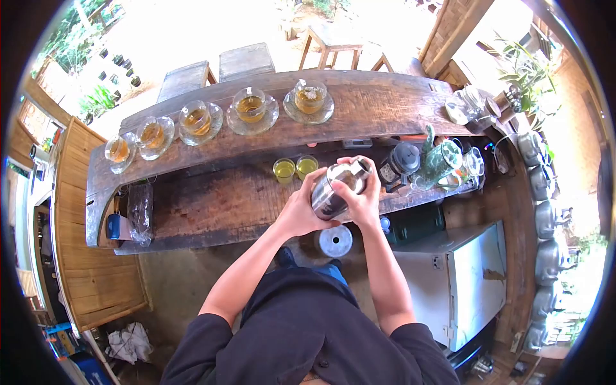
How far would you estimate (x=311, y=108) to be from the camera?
0.472m

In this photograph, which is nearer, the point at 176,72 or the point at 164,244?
the point at 164,244

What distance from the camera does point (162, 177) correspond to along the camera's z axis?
1.883 feet

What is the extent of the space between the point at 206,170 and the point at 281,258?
90.0cm

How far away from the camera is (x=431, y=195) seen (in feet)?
2.203

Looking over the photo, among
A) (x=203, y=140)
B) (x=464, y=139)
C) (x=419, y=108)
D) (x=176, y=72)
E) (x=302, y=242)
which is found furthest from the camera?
(x=302, y=242)

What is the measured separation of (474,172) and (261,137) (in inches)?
27.75

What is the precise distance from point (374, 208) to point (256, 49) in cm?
111.3

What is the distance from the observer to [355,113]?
21.15 inches

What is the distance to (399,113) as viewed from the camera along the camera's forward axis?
56.2cm

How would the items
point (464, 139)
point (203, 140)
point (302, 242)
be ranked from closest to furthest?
point (203, 140), point (464, 139), point (302, 242)

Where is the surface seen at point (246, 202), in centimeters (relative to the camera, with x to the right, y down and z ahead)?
(-19.7, 3.8, 58.4)

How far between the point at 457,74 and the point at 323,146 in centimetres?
112.1

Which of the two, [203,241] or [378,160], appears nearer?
[203,241]

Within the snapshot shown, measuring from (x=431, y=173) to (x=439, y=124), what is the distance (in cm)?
19.8

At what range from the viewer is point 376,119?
54.0 cm

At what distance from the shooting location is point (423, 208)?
1.265 metres

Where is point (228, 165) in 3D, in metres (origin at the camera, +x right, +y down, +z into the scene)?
(-0.275, -0.083, 0.621)

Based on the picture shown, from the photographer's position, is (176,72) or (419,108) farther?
(176,72)

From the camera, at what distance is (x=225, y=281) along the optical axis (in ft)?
1.084

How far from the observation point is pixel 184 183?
578mm

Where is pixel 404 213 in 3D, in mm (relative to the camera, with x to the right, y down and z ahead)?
(626, 158, 1222)

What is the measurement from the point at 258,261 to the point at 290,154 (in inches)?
15.44
